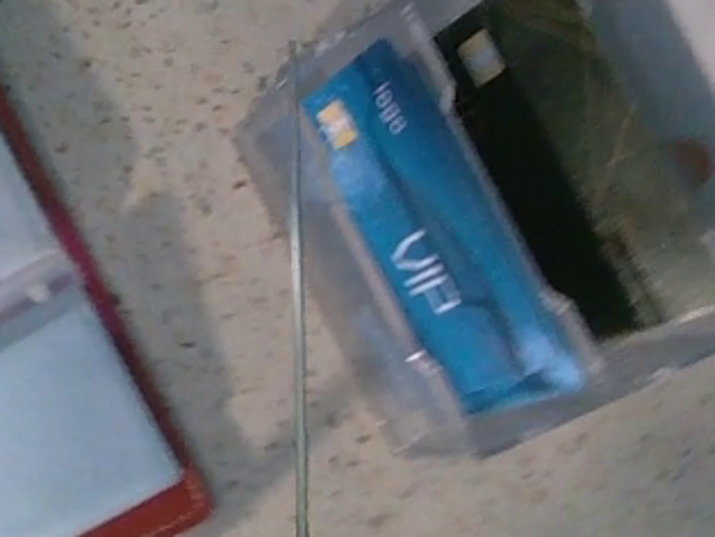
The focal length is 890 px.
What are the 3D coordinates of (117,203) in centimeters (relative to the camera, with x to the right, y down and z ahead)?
(-6.9, -1.9, 25.3)

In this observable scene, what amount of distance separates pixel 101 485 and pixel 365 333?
8.5 centimetres

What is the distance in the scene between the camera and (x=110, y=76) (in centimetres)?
25.3

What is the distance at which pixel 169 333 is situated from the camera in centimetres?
25.3

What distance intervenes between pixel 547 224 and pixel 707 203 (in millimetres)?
36

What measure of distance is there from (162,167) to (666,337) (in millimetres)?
141

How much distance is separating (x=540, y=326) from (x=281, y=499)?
0.094m

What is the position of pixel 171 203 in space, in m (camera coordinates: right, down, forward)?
(-0.053, -0.019, 0.253)

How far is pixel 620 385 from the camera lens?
0.661 ft

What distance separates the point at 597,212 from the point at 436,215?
0.121 feet

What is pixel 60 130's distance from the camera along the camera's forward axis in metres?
0.253

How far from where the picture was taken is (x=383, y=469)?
0.829 ft

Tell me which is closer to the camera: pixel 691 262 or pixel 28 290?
pixel 691 262

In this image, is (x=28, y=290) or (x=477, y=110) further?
(x=28, y=290)

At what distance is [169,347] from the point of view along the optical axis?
9.95 inches

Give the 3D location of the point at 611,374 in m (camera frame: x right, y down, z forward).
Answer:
(0.057, 0.024, 0.205)

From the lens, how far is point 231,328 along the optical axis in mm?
253

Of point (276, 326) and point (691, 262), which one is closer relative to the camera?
point (691, 262)

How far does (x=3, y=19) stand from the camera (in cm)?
25.3

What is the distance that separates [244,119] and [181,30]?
0.032 meters

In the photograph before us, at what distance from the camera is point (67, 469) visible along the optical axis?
9.55 inches
